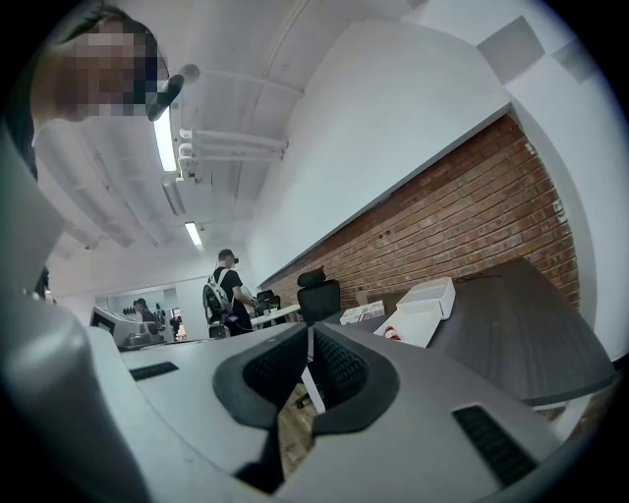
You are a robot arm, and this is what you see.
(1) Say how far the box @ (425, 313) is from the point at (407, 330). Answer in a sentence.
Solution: The point at (407, 330) lies at a distance from the box @ (425, 313) of about 0.113 meters.
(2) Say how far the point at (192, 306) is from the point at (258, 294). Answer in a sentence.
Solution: The point at (258, 294) lies at a distance from the point at (192, 306) of about 2.668 meters.
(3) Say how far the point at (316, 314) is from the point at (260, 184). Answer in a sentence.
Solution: The point at (260, 184) lies at a distance from the point at (316, 314) of about 2.654 meters.
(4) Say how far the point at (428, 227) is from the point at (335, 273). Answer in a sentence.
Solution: The point at (335, 273) lies at a distance from the point at (428, 227) of about 1.021 meters.
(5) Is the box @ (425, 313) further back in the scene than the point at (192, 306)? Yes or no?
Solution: no
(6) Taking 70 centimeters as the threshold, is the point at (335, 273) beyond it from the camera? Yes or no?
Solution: yes
